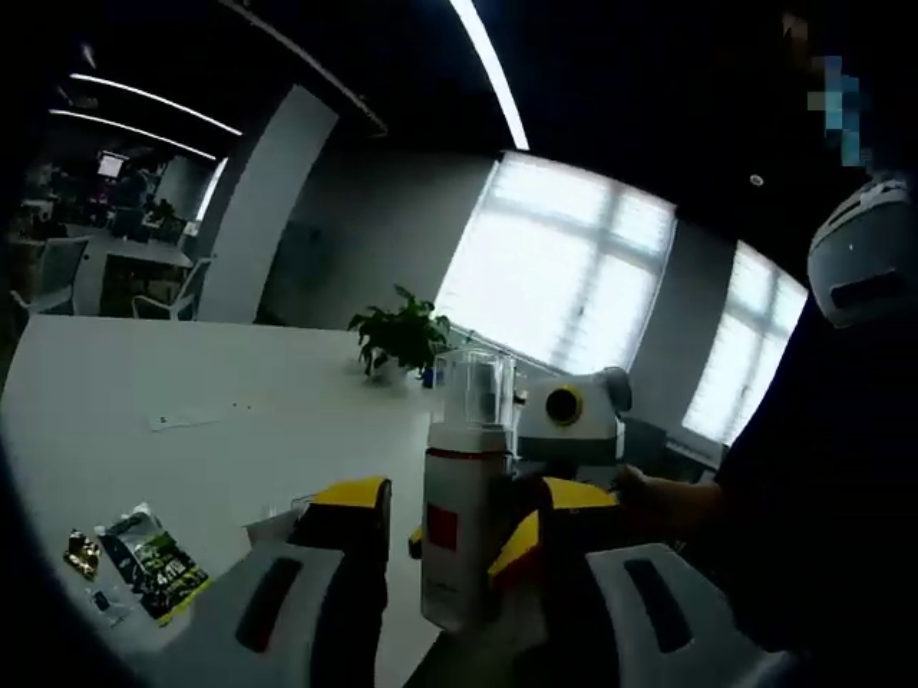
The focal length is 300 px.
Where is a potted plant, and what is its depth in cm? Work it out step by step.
Position in the image: (403, 340)
Edges: (363, 362), (431, 313)
Apparent size = √((431 − 363)² + (362 − 313)²) = 84 px
True size ≈ 31.8 cm
Depth = focal length × true size ÷ apparent size = 300 × 31.8 ÷ 84 = 113.6 cm
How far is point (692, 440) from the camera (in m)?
2.00
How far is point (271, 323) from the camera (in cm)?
340.8
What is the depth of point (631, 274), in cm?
223.1
